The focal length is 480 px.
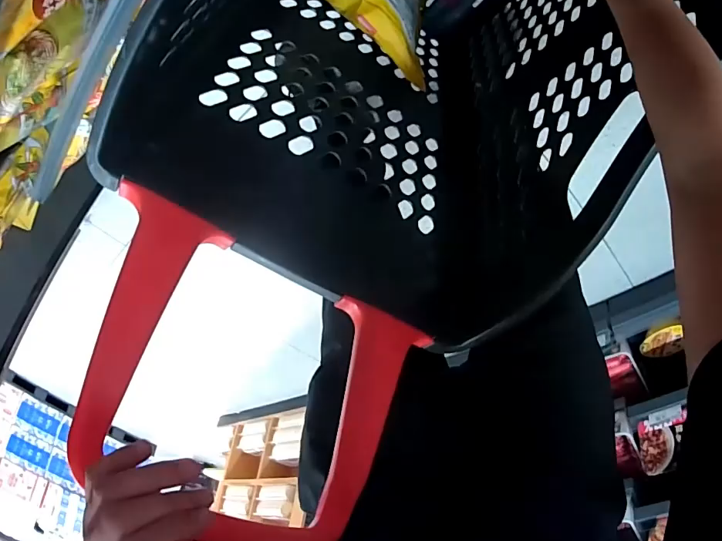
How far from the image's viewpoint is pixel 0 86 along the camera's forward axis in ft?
0.933

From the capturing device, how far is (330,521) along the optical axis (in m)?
0.341

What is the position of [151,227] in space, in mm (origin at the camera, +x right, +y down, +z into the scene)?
(-158, -32, 332)

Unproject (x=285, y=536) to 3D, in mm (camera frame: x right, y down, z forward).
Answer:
(-52, 195, 303)

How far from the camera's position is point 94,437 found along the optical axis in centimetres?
26.7

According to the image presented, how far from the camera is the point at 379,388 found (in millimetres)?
408

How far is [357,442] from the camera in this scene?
0.376 meters

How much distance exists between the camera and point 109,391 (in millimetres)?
281

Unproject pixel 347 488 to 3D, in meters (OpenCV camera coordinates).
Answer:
(-0.009, 0.180, 0.361)

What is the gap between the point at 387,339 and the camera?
426 millimetres

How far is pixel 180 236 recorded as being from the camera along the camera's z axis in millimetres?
346

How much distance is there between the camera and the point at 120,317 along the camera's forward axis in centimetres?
29.8
